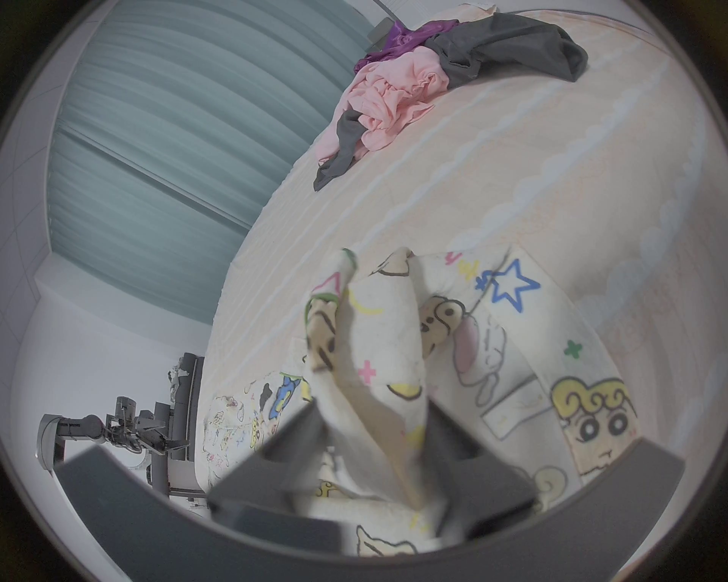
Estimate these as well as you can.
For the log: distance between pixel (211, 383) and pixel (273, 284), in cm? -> About 52cm
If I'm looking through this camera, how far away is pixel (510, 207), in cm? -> About 10cm
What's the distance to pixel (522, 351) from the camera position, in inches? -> About 3in
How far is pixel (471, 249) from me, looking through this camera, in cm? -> About 11cm
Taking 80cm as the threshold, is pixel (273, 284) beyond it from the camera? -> Nope
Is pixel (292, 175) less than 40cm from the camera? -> Nope
